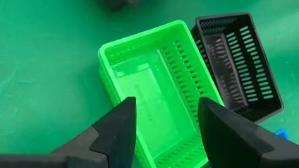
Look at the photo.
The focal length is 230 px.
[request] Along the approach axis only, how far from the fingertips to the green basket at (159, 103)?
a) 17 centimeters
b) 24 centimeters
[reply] a) 17 centimeters
